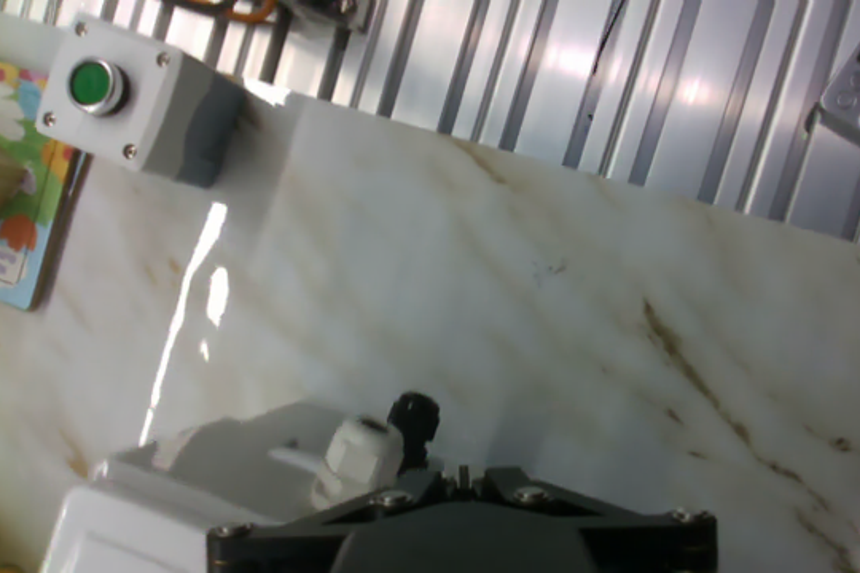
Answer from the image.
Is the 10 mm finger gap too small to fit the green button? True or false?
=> true
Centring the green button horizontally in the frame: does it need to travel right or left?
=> right
